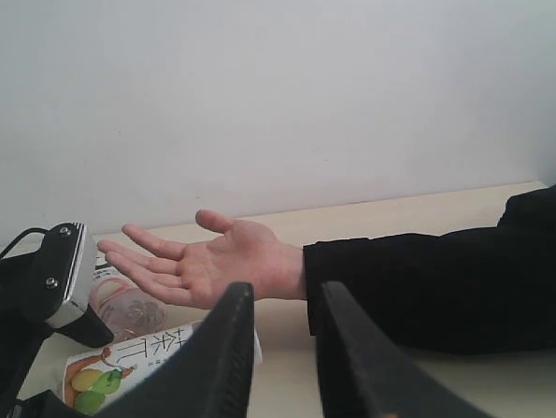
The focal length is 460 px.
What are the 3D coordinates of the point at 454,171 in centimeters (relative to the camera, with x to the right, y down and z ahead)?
(28.5, -6.0, 74.0)

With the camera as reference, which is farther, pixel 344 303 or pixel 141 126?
pixel 141 126

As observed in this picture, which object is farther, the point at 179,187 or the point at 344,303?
the point at 179,187

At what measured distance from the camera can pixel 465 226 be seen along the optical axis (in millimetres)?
656

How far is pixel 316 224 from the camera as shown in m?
0.705

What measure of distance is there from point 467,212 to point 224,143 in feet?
1.241

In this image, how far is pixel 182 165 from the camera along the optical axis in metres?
0.700

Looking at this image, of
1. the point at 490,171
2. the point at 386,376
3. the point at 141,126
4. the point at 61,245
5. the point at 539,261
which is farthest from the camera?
the point at 490,171

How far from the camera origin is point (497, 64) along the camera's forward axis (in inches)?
25.81

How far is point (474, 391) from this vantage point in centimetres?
41.4

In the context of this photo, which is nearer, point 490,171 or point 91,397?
point 91,397

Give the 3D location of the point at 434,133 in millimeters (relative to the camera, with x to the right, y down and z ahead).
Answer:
(241, -117, 703)

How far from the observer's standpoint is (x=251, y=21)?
601 millimetres

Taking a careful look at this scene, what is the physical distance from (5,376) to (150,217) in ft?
1.600

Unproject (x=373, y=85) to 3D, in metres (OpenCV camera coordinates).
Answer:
(0.138, -0.178, 0.658)

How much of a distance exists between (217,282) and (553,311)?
25.4 centimetres

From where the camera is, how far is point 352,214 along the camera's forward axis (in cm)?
72.2

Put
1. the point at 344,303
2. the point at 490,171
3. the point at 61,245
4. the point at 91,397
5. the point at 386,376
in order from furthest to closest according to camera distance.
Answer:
the point at 490,171, the point at 91,397, the point at 61,245, the point at 344,303, the point at 386,376

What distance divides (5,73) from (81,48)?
11.0 cm

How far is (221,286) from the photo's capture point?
37.3 centimetres

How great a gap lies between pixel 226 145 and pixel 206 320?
0.608 m

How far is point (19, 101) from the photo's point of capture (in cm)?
63.5

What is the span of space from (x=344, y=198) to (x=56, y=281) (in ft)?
1.759
